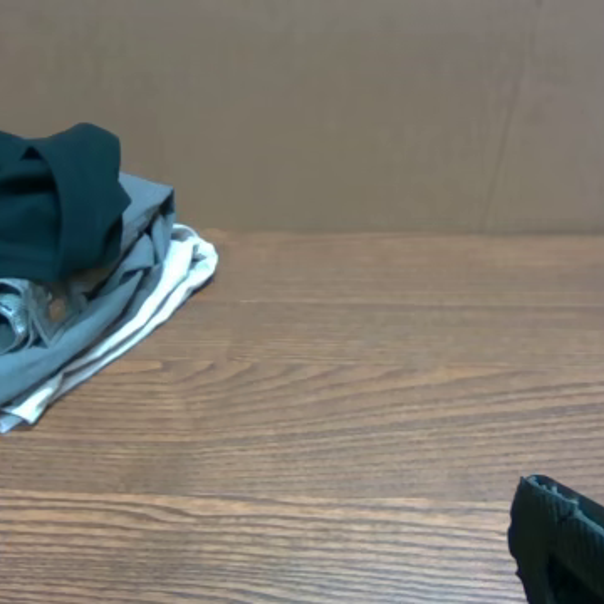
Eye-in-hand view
Looking at the image, how far left or right of the fingertips is the black cloth located at (2, 203)?
Answer: 155 mm left
How far must I push the gripper forward so the fingertips line up with the black cloth located at (2, 203)?
Answer: 254 mm
